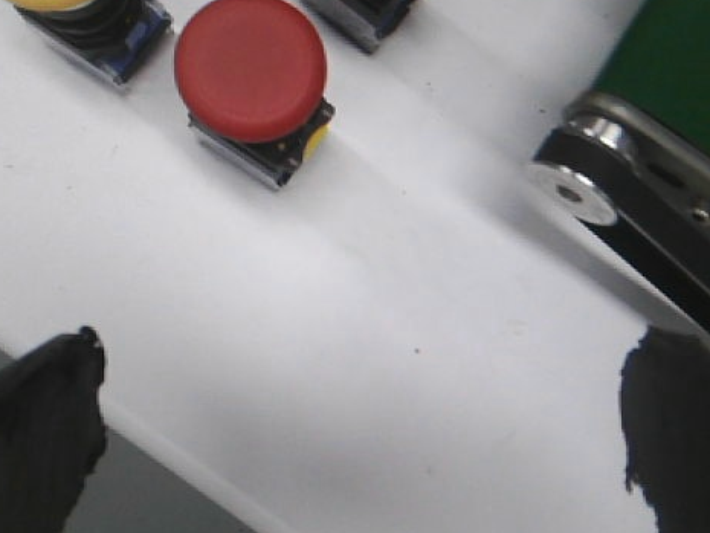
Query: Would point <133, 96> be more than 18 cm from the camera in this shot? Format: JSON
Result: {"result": true}
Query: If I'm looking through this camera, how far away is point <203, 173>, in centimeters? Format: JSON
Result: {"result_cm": 25.5}
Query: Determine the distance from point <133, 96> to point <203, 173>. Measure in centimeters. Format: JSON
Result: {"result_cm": 3.6}
